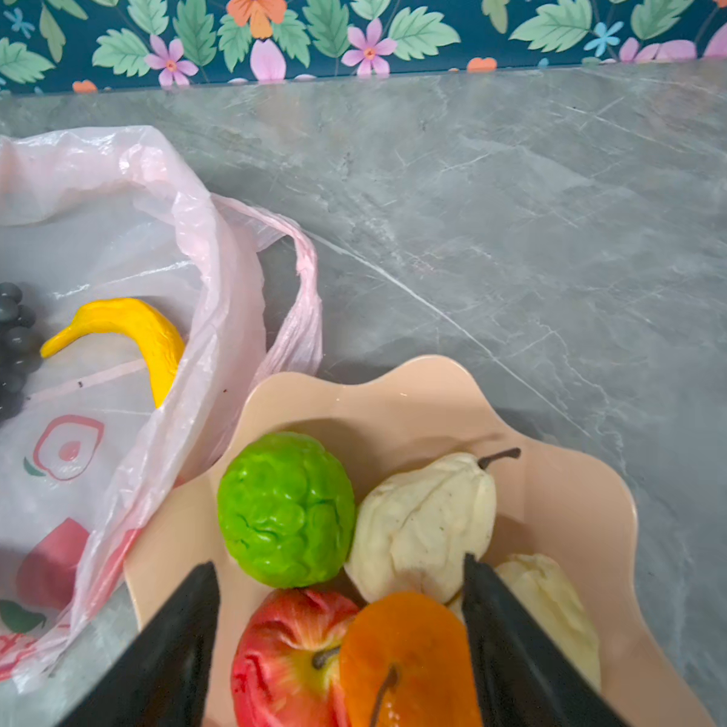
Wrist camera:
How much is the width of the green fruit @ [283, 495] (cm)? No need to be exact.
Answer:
6 centimetres
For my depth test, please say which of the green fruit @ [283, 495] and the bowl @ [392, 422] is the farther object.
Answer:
the bowl
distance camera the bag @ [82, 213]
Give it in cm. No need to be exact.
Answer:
30 centimetres
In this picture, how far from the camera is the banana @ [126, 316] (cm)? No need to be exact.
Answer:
31 centimetres
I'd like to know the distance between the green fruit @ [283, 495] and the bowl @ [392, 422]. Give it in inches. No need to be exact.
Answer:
3 inches
